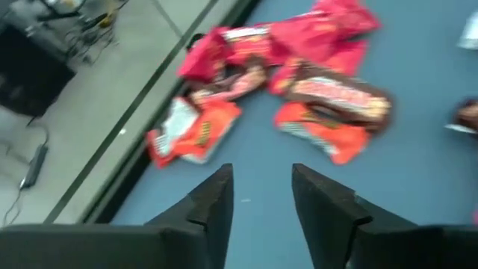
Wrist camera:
How much approach distance remains between the fingertips and the orange-red candy packet at <342, 138>? Answer in centimetres. Number only.
Answer:
8.4
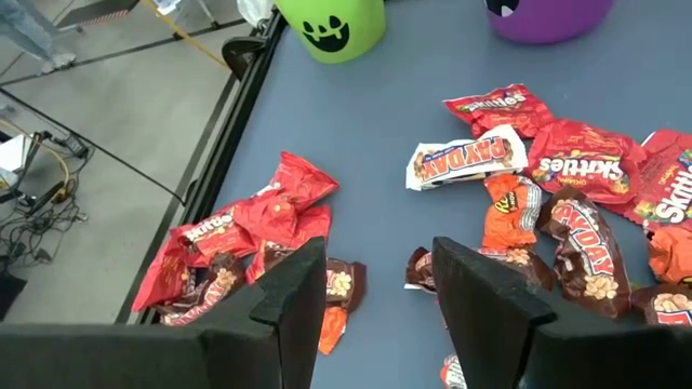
How much approach distance remains between the fingertips and the candy at <465, 160>? Answer in centimetres. Number only.
Answer:
17.2
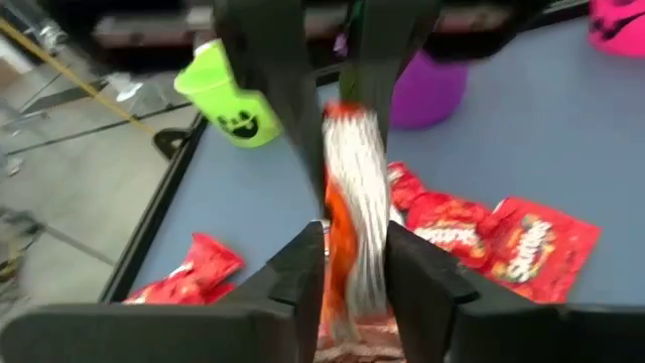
How much approach distance remains between the fingertips and the lime green basket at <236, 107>? Answer in centimetres. Number only.
Answer:
33.0
